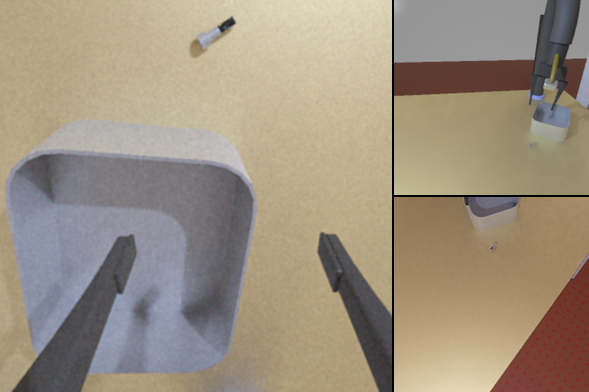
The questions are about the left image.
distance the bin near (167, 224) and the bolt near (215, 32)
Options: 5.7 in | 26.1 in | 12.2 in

5.7 in

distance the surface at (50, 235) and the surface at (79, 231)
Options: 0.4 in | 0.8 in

0.8 in

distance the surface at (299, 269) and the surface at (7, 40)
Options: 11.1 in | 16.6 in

11.1 in

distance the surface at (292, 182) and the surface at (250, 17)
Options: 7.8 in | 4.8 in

4.8 in

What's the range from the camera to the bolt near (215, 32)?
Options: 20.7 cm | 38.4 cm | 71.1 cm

20.7 cm

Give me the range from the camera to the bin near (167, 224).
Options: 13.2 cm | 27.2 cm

27.2 cm

